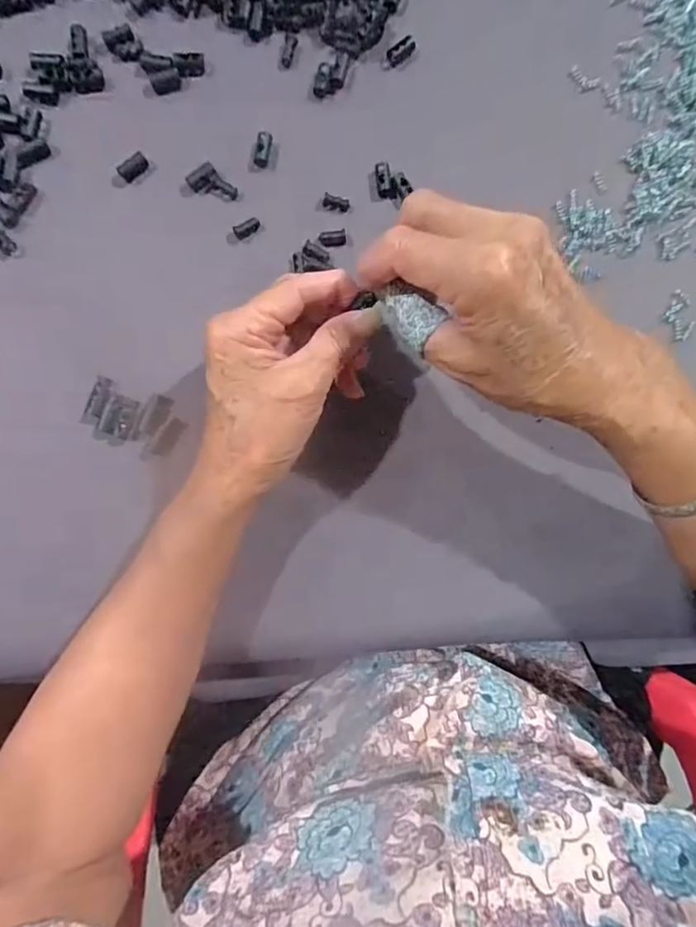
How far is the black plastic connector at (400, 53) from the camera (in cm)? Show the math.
Edges: (386, 63), (415, 41)
Physical span ≈ 2.3 cm
Span in the image = √((415 - 386)² + (63 - 41)²) = 36 px
Focal length ≈ 520 px
Depth = focal length × physical span / span in the image = 520 × 2.3 / 36 = 33.2 cm
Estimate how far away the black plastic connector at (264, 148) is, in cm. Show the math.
Edges: (266, 132), (258, 168)
Physical span ≈ 2.3 cm
Span in the image = √((266 - 258)² + (168 - 132)²) = 37 px
Depth = focal length × physical span / span in the image = 520 × 2.3 / 37 = 32.3 cm
